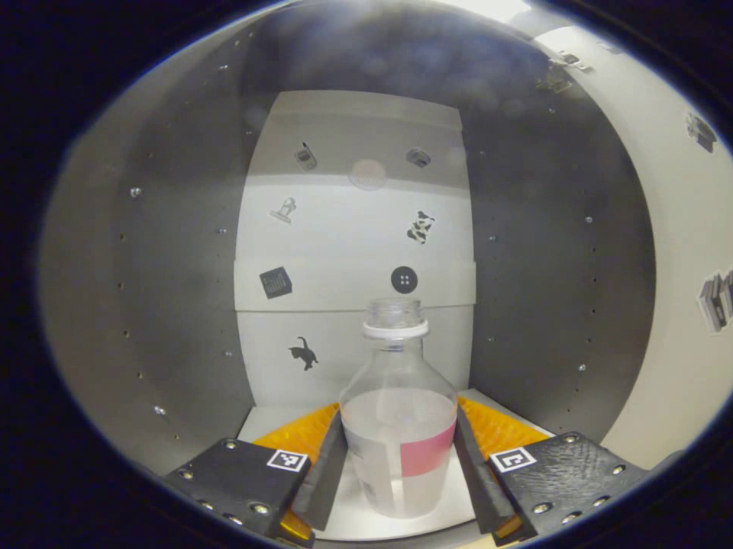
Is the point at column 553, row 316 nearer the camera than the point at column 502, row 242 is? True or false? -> True.
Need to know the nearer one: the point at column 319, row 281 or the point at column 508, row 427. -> The point at column 508, row 427.
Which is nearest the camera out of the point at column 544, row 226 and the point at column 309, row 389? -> The point at column 544, row 226.
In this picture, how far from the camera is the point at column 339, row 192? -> 340 millimeters.
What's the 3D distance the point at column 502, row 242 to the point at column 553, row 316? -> 140 millimeters.
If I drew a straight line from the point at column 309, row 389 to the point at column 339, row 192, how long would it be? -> 332 millimeters.
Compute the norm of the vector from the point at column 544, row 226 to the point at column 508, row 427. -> 241 millimeters.
